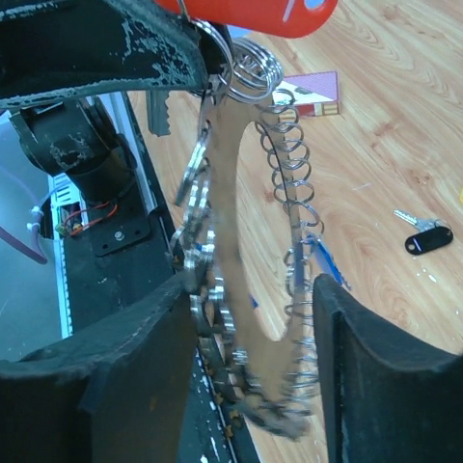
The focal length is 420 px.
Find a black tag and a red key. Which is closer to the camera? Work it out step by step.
Black tag: pixel (433, 238), depth ≈ 41.0 cm
Red key: pixel (283, 18), depth ≈ 10.4 cm
Compare the depths: 10.4 < 41.0
Closer: red key
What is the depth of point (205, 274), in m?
0.125
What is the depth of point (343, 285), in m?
0.404
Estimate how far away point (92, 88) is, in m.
0.119
